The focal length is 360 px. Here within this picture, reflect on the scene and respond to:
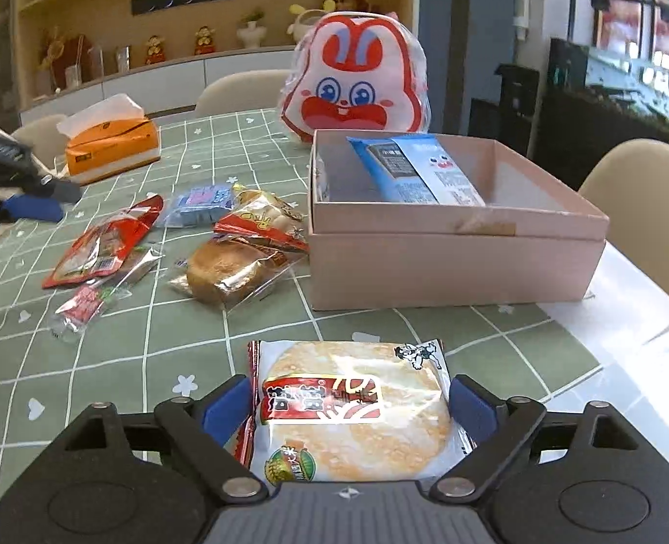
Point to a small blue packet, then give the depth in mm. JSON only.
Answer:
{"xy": [204, 199], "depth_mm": 333}

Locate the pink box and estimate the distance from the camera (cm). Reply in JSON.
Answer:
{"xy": [457, 258], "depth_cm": 20.2}

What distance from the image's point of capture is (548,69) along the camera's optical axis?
1.70 meters

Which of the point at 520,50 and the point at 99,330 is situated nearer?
the point at 99,330

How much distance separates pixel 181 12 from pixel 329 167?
58.60 inches

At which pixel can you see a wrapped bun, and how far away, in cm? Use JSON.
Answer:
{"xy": [228, 267], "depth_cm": 22.5}

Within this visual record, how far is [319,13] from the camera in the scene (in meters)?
1.25

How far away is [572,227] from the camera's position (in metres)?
0.19

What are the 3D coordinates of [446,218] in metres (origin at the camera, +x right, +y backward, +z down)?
(0.060, -0.189, -0.029)

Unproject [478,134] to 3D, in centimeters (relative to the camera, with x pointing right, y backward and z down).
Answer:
(94.2, -216.6, -92.4)

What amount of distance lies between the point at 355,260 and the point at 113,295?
0.579ft

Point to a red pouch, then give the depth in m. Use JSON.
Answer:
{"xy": [102, 243], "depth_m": 0.267}

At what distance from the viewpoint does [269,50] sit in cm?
120.2

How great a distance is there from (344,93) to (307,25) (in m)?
1.11

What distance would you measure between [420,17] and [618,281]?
302.0 centimetres

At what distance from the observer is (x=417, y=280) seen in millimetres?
209

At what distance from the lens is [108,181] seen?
0.46m

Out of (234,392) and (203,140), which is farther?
(203,140)

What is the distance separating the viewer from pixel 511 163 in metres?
0.32

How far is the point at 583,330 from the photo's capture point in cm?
19.7

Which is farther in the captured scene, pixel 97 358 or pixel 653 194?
pixel 653 194

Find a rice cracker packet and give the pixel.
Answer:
(345, 433)

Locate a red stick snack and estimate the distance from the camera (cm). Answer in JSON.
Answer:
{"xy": [84, 306], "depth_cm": 21.7}
